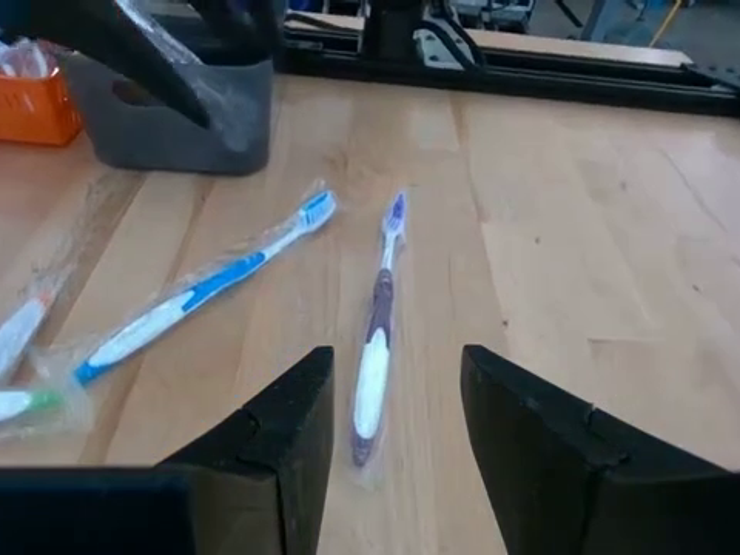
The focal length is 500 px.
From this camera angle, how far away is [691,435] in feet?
0.80

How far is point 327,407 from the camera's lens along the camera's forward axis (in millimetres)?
86

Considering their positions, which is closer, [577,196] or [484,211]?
[484,211]

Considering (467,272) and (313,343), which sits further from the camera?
(467,272)

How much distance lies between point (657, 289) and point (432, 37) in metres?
0.32

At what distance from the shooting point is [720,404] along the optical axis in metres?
0.26

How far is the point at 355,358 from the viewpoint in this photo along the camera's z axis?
25.4cm

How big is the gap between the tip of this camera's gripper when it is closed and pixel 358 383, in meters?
0.14

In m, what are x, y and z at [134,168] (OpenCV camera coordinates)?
(-0.169, -0.078, 0.348)

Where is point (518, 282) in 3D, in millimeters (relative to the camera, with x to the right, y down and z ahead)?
(90, 3, 308)

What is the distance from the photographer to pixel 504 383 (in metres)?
0.09

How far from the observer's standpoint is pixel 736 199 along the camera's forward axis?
406mm

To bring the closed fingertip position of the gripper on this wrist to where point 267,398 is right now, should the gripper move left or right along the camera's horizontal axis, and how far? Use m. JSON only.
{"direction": "left", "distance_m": 0.022}

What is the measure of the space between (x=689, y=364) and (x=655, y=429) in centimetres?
5.5

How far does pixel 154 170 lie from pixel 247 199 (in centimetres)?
7.5

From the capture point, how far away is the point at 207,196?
0.34 metres

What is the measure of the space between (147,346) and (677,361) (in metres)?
0.28

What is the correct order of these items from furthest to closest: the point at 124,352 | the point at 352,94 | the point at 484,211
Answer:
the point at 352,94 → the point at 484,211 → the point at 124,352

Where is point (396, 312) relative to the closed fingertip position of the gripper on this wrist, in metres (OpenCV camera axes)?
(0.009, 0.000, 0.170)

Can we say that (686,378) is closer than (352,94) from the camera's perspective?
Yes

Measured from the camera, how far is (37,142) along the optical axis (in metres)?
0.35

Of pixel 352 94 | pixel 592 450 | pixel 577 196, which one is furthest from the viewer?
pixel 352 94

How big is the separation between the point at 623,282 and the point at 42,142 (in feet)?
1.36

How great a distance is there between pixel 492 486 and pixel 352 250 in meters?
0.23

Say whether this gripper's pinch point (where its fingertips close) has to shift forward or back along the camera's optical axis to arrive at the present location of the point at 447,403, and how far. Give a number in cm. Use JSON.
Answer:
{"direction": "forward", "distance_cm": 13.1}

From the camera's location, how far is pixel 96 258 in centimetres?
28.3

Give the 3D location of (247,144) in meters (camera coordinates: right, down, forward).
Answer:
(-0.085, -0.092, 0.340)
